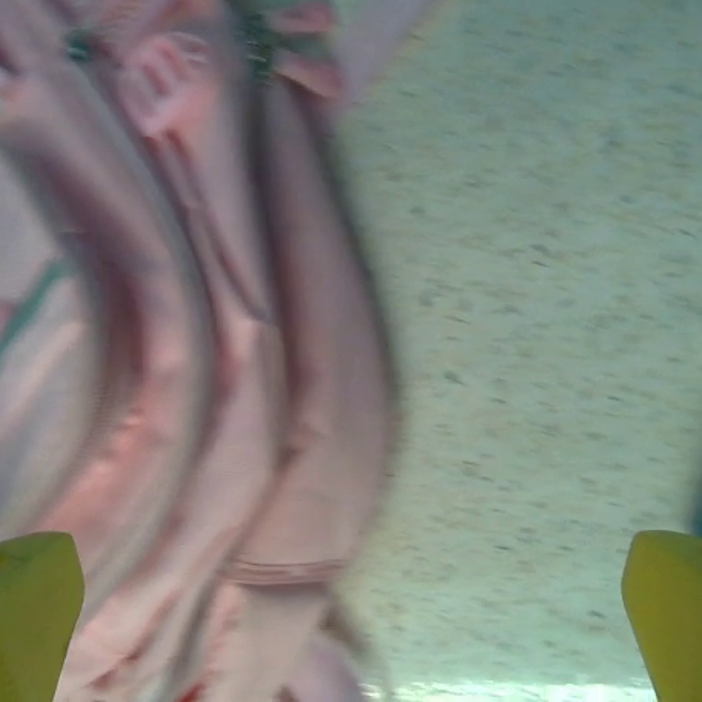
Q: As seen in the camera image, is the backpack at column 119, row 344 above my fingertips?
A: Yes.
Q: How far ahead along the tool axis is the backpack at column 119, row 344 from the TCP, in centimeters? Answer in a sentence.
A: The remaining forward travel before the fingers are even with the backpack at column 119, row 344 is 10.9 centimeters.
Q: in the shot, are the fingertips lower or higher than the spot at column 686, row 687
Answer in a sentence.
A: The fingertips are higher in the shot.
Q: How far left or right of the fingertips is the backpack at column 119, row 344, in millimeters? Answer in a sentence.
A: With respect to the gripper tips, the lateral displacement of the backpack at column 119, row 344 is 76 millimeters to the left.
